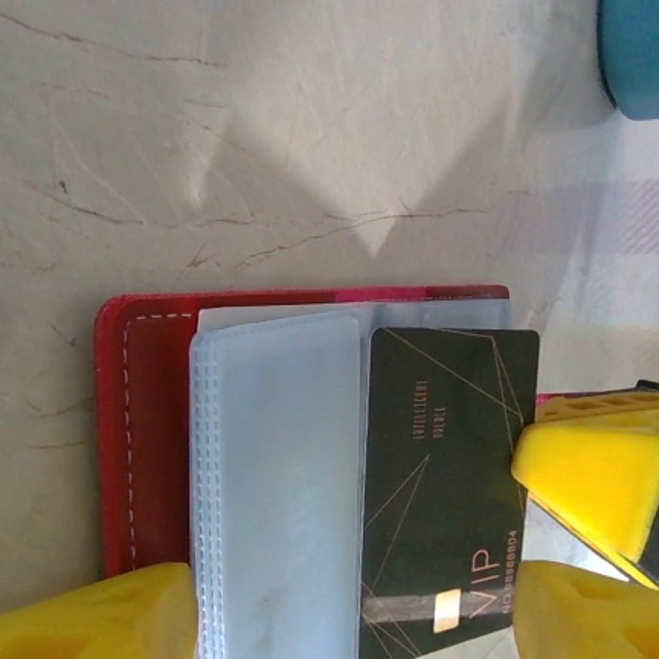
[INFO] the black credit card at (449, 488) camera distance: 15 centimeters
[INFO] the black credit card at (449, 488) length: 8 centimeters
